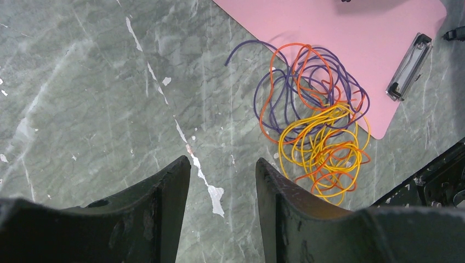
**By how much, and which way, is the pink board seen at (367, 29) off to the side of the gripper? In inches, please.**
right: 6.8

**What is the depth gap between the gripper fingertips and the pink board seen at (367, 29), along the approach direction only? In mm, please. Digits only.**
205

